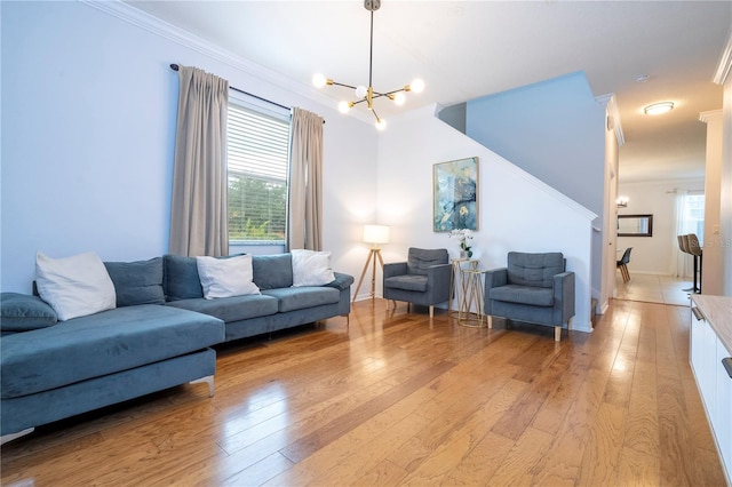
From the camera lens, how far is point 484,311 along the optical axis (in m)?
3.90

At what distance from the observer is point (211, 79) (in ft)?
11.6

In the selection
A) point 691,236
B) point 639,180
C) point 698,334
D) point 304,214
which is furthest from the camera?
point 639,180

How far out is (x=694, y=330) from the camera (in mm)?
1945

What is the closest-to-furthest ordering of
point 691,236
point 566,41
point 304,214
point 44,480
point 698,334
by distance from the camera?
point 44,480
point 698,334
point 566,41
point 304,214
point 691,236

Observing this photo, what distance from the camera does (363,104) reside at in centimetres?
525

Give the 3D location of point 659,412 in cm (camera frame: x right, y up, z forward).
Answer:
(175, -100, 201)

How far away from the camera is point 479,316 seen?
4379mm

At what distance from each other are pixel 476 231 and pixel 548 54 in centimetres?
219

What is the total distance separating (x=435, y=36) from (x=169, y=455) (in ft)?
12.8

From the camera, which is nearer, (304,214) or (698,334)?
(698,334)

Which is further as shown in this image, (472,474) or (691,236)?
(691,236)

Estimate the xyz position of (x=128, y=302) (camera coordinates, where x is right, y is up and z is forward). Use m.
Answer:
(-1.90, -0.47, 2.69)

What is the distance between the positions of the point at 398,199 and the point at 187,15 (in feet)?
11.6

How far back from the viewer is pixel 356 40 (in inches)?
136

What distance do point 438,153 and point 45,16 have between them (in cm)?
436

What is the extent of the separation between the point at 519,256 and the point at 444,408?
2.55m

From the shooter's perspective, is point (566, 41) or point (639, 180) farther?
point (639, 180)

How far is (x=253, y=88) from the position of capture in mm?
4012

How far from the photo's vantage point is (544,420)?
1.92 m

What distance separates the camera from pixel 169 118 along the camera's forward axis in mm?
3324

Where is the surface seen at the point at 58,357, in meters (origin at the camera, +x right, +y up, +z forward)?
(-1.50, -0.56, 1.65)

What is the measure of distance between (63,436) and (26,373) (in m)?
0.43
